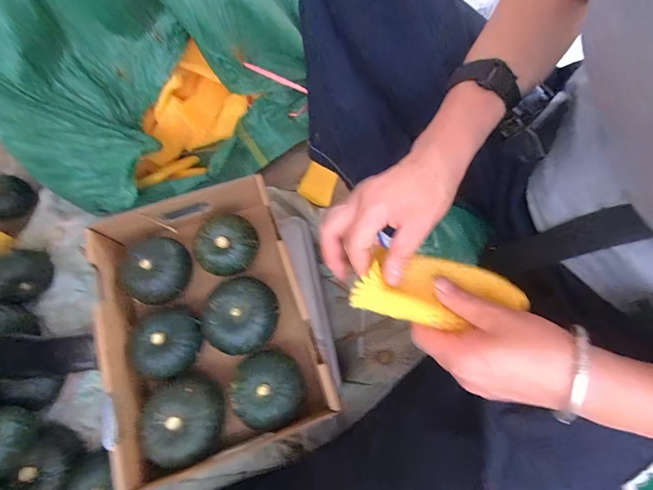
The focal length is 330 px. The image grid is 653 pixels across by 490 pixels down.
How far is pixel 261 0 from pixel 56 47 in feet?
1.103

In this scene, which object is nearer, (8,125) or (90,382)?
(8,125)

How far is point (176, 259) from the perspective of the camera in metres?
0.481

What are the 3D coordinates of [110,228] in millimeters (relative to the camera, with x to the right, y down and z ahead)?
(-308, -24, 475)

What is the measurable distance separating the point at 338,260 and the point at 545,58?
0.265 meters

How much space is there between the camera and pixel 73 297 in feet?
1.941

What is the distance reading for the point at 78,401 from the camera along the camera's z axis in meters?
0.530

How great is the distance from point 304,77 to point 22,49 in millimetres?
438

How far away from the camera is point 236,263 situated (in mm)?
479

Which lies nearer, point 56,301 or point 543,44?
point 543,44

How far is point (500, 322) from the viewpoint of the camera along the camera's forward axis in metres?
0.242

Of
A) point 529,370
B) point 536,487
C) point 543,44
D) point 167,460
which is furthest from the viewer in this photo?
point 167,460

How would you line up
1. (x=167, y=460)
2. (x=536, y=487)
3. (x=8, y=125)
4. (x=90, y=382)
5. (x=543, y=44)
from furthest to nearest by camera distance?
1. (x=90, y=382)
2. (x=8, y=125)
3. (x=167, y=460)
4. (x=543, y=44)
5. (x=536, y=487)

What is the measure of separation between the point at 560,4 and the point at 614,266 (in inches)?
8.99

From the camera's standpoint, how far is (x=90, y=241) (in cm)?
46.5

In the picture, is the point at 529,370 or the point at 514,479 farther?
the point at 514,479

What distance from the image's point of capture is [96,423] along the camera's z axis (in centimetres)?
52.5

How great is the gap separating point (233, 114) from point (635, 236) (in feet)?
2.166

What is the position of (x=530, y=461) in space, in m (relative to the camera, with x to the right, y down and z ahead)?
(0.165, 0.176, 0.271)

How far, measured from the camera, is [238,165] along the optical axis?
63.8 centimetres

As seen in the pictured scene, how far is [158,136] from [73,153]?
16.4 cm

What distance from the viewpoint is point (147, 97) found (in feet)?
2.069

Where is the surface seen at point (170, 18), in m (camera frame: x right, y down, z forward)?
(-0.269, -0.390, 0.574)
